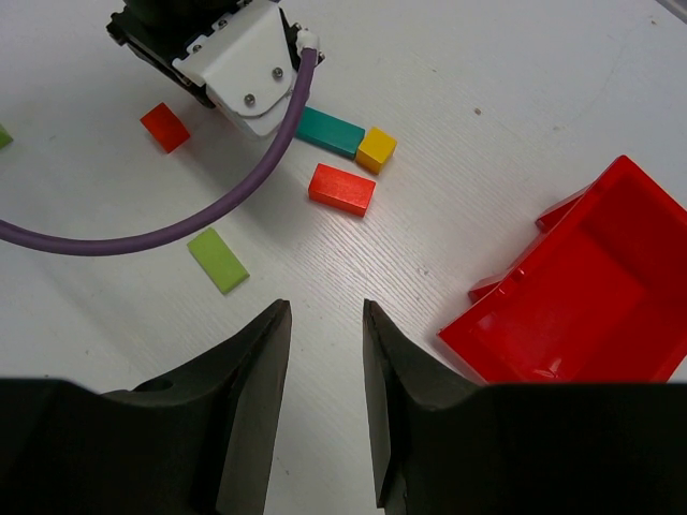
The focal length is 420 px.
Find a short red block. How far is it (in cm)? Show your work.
Pixel: (161, 122)
Endpoints: (153, 137), (178, 118)
Size in the image = sqrt((178 - 153)**2 + (137 - 118)**2) = 31 px
True size ~ 2.5 cm
Depth = focal length * true size / size in the image = 420 * 2.5 / 31 = 33.9 cm
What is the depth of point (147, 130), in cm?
36.5
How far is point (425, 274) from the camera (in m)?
0.352
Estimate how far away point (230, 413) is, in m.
0.074
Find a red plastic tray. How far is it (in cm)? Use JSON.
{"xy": [587, 308], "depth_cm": 35.0}
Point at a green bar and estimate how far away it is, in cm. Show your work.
Pixel: (208, 249)
Endpoints: (205, 270), (230, 251)
Size in the image = sqrt((230 - 205)**2 + (270 - 251)**2) = 31 px
True size ~ 2.5 cm
Depth = focal length * true size / size in the image = 420 * 2.5 / 31 = 33.9 cm
